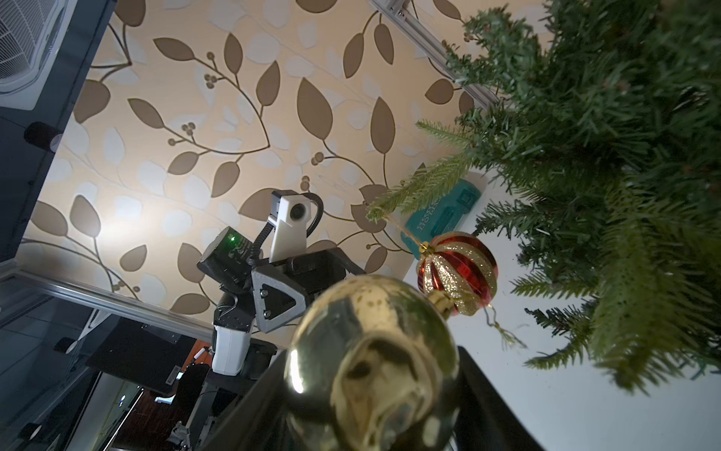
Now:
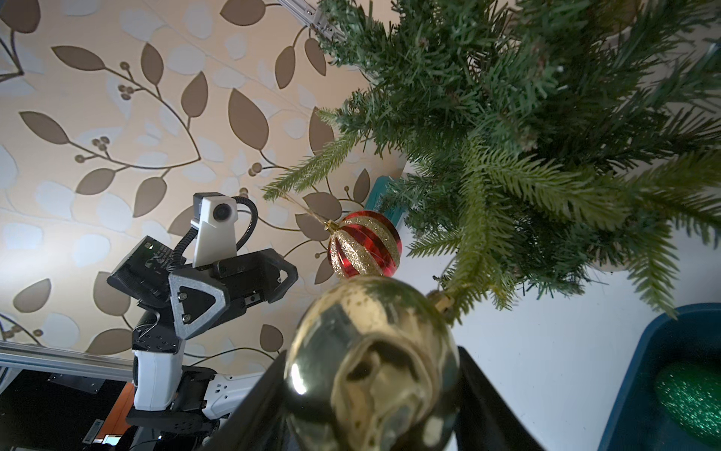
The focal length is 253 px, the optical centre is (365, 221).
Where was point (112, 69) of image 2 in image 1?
[200, 59]
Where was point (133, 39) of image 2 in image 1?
[218, 29]
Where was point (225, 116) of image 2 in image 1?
[293, 105]
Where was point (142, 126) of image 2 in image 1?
[222, 113]
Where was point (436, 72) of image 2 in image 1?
[610, 112]
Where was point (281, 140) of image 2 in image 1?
[343, 130]
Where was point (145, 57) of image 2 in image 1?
[227, 47]
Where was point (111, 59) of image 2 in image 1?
[199, 49]
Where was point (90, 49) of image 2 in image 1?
[183, 40]
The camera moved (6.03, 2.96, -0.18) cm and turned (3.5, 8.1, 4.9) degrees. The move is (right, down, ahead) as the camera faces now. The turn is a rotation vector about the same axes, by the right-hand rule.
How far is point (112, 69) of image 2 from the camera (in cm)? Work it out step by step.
Match in image 1: (200, 59)
Lens distortion: small, but non-square pixels can throw off triangulation
Estimated depth ≈ 58.8 cm
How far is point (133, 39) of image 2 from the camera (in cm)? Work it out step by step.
Match in image 1: (218, 29)
Lens distortion: small, but non-square pixels can throw off triangulation
Estimated depth ≈ 59.4 cm
